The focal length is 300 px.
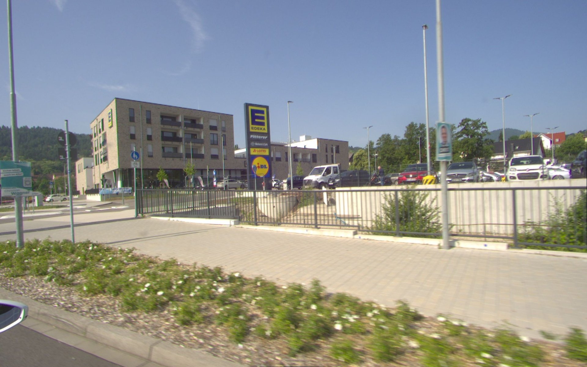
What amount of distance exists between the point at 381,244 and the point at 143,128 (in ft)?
194

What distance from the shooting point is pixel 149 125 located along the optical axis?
189 ft

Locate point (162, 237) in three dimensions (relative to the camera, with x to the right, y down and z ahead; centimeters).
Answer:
(-408, 143, 932)

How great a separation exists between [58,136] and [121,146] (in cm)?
5325

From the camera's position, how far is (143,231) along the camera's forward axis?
1034 cm

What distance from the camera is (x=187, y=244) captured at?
817cm

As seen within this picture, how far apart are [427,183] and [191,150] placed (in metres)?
58.7

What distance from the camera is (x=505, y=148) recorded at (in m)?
29.3

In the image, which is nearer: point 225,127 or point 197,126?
point 197,126

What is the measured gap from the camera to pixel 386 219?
13.6 m

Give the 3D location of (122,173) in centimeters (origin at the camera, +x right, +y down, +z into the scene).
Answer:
(-3856, -342, 6741)

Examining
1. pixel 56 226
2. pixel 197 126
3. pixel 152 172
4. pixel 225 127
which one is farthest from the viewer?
pixel 225 127

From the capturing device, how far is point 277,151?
3109 inches

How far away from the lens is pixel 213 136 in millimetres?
67126

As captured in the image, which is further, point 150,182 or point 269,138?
point 150,182

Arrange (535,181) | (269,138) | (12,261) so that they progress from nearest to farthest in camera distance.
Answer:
(12,261) < (535,181) < (269,138)

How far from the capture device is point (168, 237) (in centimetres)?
922

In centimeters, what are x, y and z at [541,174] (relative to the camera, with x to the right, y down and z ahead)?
(1130, -63, 1368)

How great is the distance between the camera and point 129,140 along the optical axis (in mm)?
55141

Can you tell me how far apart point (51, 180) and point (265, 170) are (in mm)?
31501

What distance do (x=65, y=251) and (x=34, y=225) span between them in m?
7.78

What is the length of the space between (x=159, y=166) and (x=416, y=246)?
59.4 meters

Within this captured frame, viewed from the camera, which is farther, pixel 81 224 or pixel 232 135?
pixel 232 135
